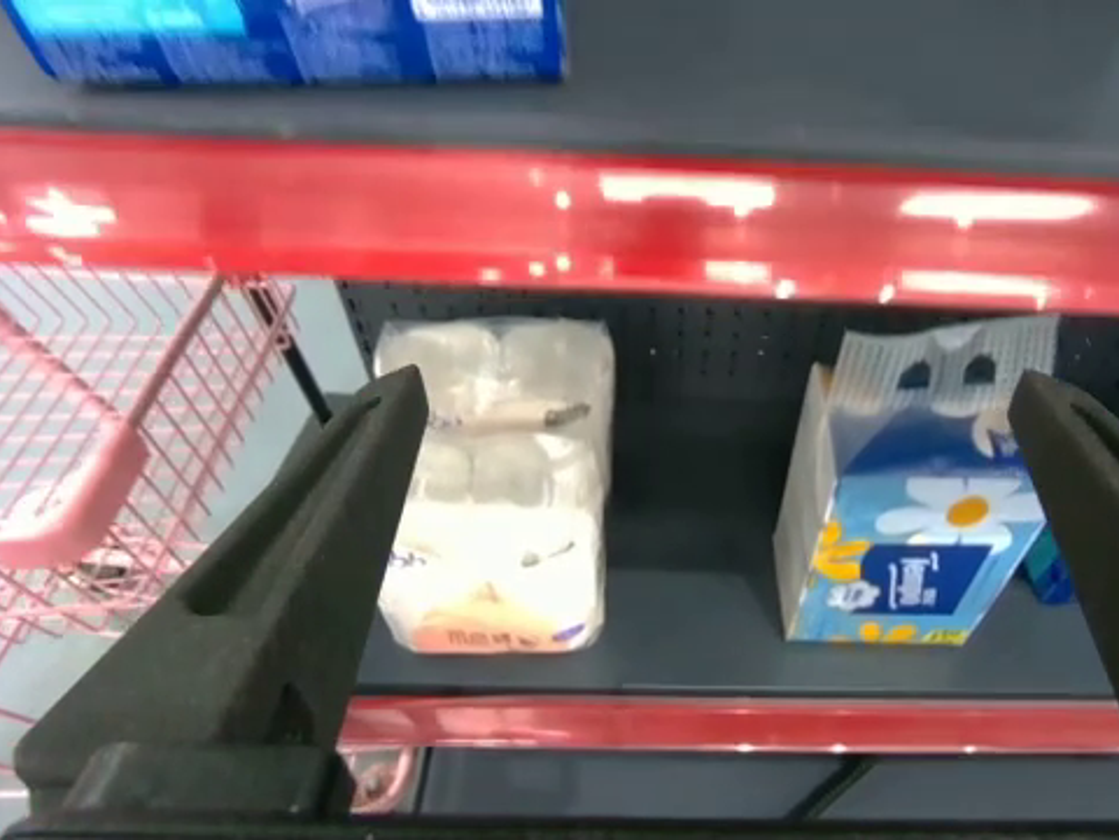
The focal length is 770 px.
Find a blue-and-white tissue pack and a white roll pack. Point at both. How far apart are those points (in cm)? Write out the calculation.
Blue-and-white tissue pack: at (917, 505), depth ≈ 43.7 cm
White roll pack: at (497, 477), depth ≈ 46.9 cm
Gap in the image plane ≈ 24.7 cm
Depth gap = 46.9 - 43.7 = 3.2 cm
Total distance = sqrt(gap in the image plane^2 + depth gap^2) = sqrt(24.7^2 + 3.2^2) = 24.9 cm
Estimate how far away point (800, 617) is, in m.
0.53
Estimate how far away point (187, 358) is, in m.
0.49
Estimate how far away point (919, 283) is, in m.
0.23
